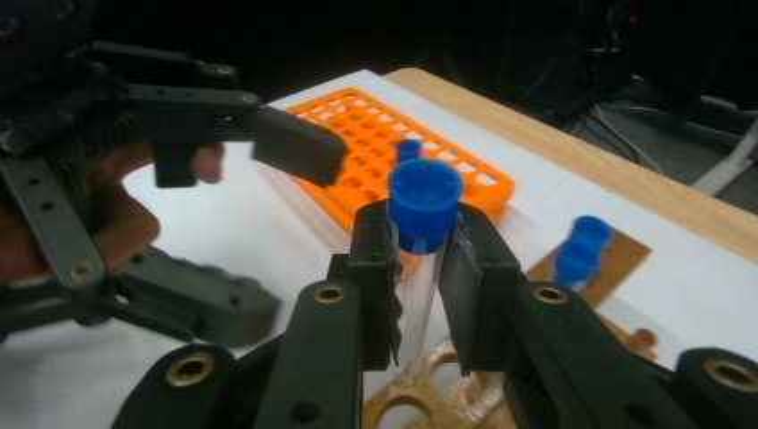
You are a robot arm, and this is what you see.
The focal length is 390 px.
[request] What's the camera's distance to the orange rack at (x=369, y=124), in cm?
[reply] 39.9 centimeters
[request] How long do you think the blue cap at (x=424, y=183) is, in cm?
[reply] 1.9 centimeters
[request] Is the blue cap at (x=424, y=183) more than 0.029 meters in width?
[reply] no
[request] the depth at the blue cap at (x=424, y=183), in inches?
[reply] 3.1 inches
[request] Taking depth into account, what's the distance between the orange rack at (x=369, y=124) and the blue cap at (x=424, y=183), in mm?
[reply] 333 millimeters
